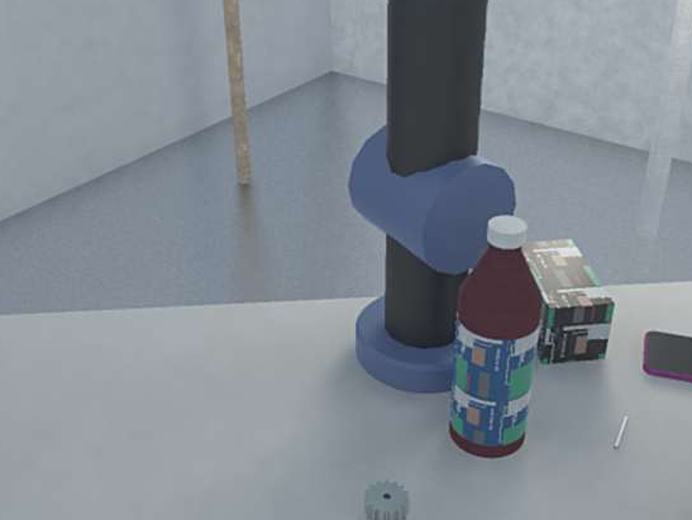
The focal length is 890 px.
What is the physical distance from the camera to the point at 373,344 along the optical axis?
866 mm

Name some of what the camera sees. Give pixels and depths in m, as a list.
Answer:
- gear [386, 504]: 0.716 m
- box [568, 304]: 0.862 m
- bottle [495, 346]: 0.718 m

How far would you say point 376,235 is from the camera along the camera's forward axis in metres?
2.88

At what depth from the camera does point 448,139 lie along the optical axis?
745 millimetres

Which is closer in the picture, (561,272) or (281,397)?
(281,397)

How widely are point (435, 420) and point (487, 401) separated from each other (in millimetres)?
89

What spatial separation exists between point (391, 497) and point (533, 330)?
17.8 cm

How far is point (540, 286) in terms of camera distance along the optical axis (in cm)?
88.9

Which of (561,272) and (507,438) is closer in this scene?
(507,438)

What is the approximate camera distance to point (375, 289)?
2614 millimetres

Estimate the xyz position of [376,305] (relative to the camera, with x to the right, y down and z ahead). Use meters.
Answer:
(0.032, 0.048, 0.924)

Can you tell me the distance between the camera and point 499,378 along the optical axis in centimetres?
73.5

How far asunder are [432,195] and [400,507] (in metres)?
0.26

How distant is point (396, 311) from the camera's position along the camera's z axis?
0.85m

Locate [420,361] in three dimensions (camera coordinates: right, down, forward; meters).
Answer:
(0.071, 0.096, 0.844)

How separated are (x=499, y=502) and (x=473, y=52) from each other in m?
0.37

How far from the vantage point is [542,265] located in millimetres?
924

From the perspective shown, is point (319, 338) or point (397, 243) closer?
point (397, 243)
